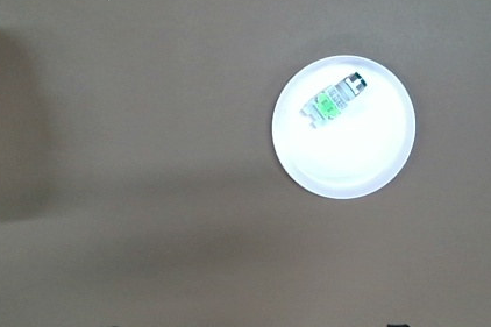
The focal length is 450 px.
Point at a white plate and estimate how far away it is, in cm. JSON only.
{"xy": [344, 127], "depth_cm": 59.5}
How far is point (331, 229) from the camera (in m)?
0.619
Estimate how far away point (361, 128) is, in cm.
59.4
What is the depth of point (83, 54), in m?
0.584
